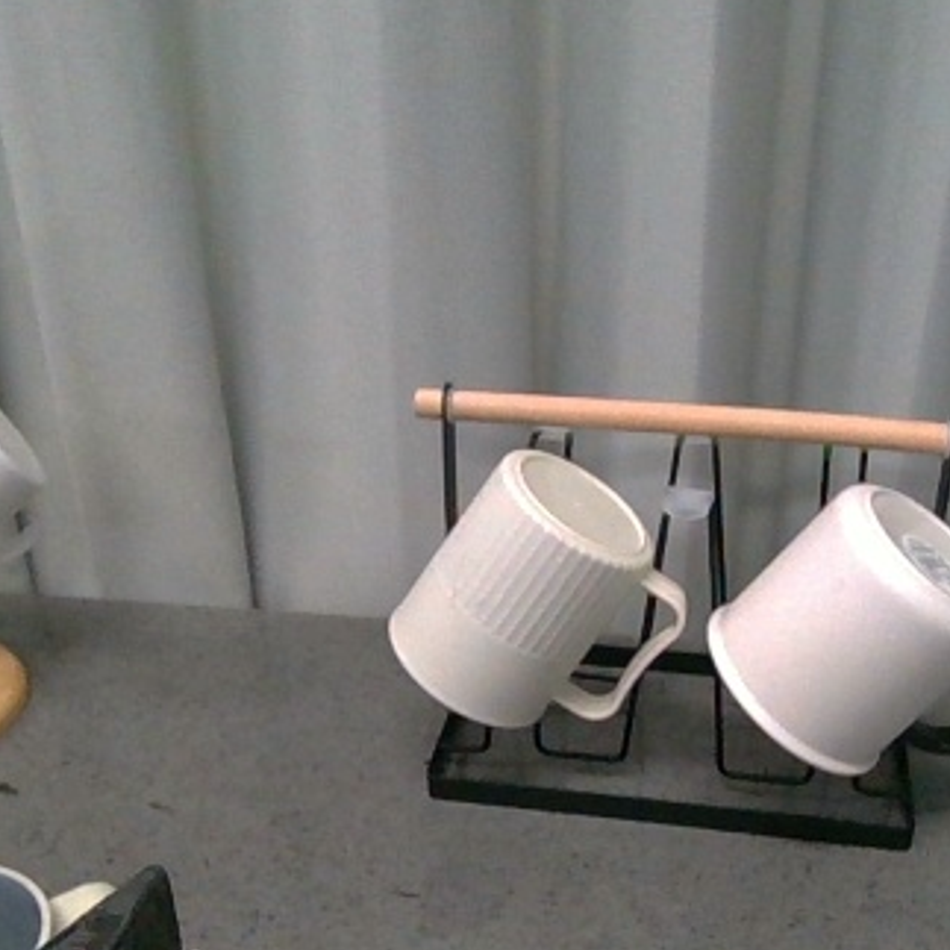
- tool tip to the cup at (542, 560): 0.374 m
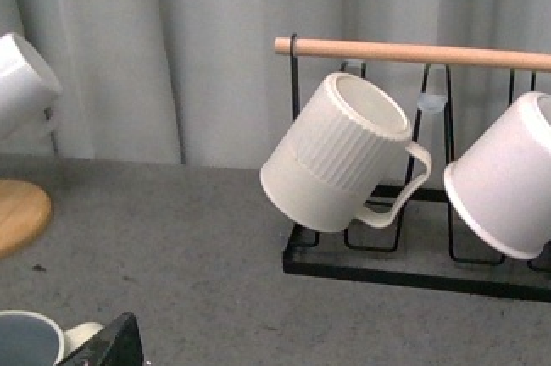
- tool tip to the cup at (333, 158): 0.382 m
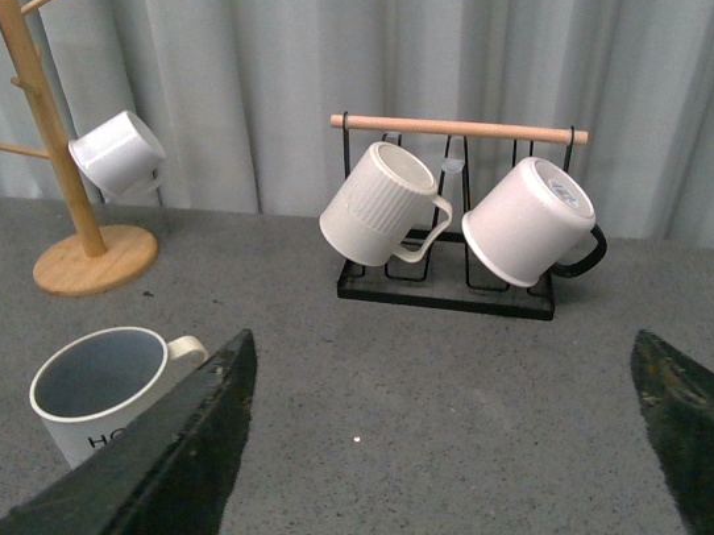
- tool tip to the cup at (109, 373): 0.360 m
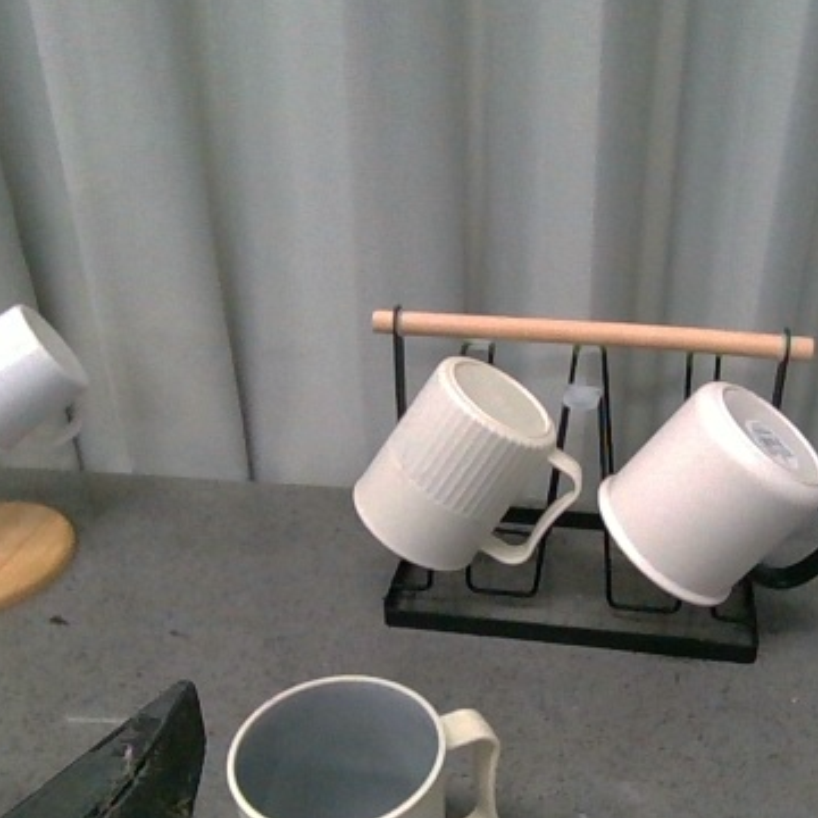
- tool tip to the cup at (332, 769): 0.331 m
